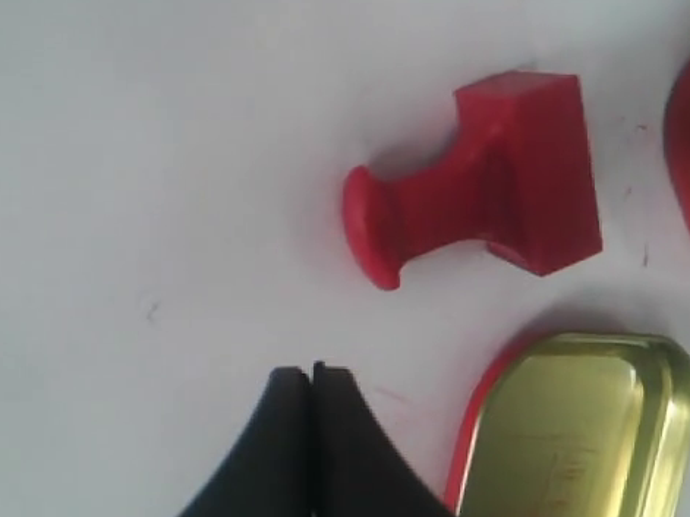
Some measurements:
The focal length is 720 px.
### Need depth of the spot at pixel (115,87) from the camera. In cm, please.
13.7 cm from the camera.

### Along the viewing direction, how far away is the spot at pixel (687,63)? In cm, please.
The depth is 20.7 cm.

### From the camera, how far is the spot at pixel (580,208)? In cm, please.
Close to 17.2 cm.

